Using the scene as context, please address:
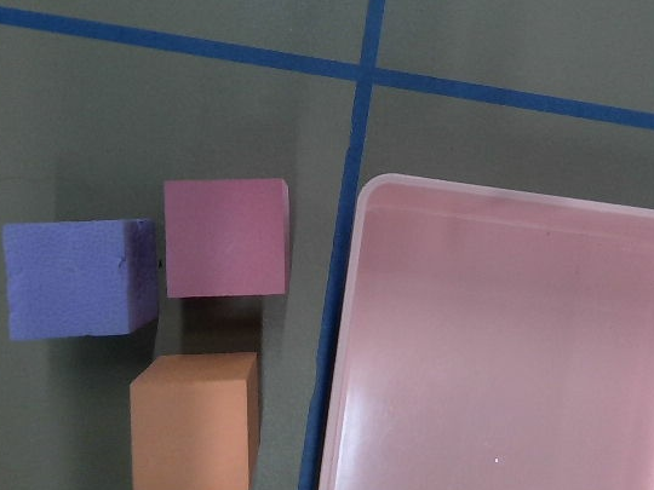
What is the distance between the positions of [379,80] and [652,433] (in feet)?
0.945

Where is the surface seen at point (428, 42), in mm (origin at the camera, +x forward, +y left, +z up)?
(345, -62, 125)

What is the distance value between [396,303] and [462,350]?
0.051 metres

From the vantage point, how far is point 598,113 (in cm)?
35.1

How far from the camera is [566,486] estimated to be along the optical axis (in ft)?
1.161

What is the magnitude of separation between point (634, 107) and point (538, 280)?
5.01 inches

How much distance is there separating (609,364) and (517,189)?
0.421 ft

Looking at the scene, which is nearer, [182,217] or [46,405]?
[182,217]

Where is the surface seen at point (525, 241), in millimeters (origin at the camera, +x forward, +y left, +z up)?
(347, -124, 2)

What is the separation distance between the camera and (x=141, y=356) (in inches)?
13.62

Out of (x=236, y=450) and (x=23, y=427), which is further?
(x=23, y=427)

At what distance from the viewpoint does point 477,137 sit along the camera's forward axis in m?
0.349

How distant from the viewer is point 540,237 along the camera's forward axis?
1.138ft

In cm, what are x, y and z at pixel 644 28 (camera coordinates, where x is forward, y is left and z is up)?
(35.0, -20.2, 13.8)

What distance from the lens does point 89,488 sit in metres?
0.348

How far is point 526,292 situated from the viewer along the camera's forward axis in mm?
349

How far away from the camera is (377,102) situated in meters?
0.345

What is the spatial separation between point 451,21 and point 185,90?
6.58 inches

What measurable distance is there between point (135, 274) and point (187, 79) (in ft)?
0.402

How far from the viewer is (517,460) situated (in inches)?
13.85

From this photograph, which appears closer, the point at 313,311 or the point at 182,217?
the point at 182,217
